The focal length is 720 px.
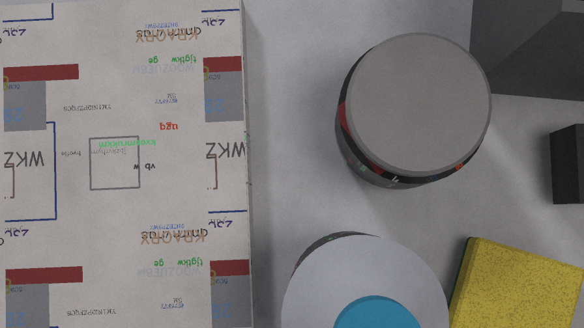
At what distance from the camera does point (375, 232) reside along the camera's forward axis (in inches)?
17.22

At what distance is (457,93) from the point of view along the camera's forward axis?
0.347 m

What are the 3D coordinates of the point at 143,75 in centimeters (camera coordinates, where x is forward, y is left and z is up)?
(42.0, 8.7, 5.2)

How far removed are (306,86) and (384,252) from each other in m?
0.182

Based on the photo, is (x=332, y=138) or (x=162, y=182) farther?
(x=332, y=138)

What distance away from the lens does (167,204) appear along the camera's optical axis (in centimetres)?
41.4

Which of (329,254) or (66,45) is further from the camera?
(66,45)

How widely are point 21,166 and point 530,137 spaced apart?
1.002 ft

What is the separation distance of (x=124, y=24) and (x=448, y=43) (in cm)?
19.2

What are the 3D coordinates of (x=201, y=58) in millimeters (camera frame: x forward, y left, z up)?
(420, 53, 62)

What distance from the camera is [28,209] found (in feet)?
1.364

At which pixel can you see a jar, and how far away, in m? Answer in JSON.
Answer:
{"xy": [412, 111], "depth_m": 0.347}

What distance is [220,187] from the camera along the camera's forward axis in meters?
0.414

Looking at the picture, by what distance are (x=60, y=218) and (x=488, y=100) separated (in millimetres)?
247

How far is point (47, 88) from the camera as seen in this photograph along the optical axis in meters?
0.421

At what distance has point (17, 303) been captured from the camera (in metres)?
0.412

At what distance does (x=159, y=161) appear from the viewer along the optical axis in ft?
1.365

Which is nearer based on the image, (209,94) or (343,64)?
(209,94)
